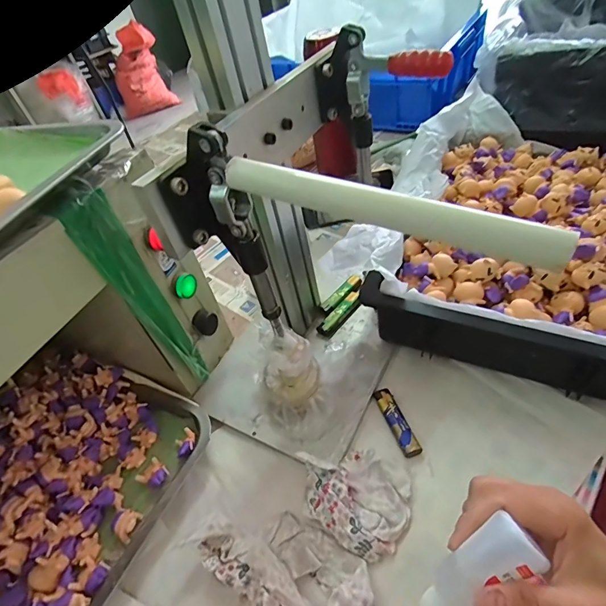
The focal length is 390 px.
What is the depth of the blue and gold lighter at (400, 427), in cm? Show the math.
Opposite edges: (378, 389), (416, 456)
True span ≈ 8.3 cm
Span in the image = √((416 − 378)² + (456 − 389)²) = 77 px
Depth = focal length × true span / span in the image = 390 × 8.3 / 77 = 42.0 cm
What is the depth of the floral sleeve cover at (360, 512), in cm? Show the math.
Opposite edges: (306, 504), (410, 504)
True span ≈ 10.1 cm
Span in the image = 410 − 306 = 104 px
Depth = focal length × true span / span in the image = 390 × 10.1 / 104 = 37.9 cm
